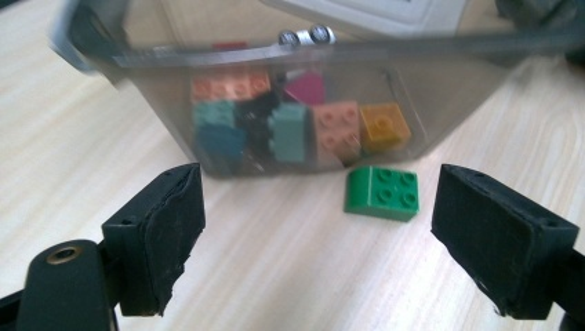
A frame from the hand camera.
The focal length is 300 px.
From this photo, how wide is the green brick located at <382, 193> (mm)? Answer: ~34 millimeters.
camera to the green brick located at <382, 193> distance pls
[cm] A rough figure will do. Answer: ~21 centimeters.
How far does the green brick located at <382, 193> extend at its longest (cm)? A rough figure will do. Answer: ~5 centimeters.
